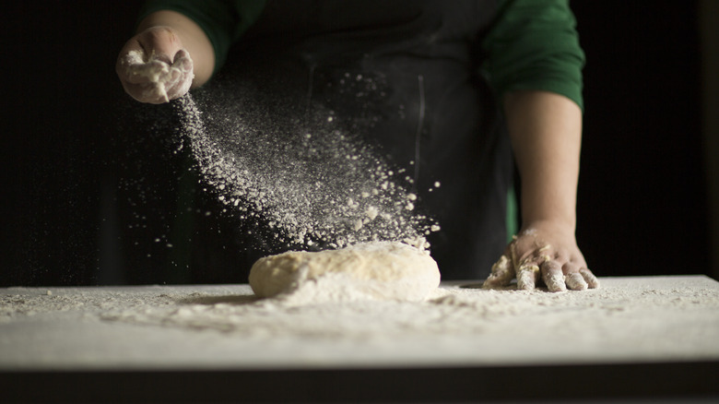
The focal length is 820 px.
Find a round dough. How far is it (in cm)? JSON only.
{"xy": [349, 273], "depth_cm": 88.0}
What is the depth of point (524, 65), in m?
1.254
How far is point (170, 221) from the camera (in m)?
1.255
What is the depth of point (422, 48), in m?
1.299
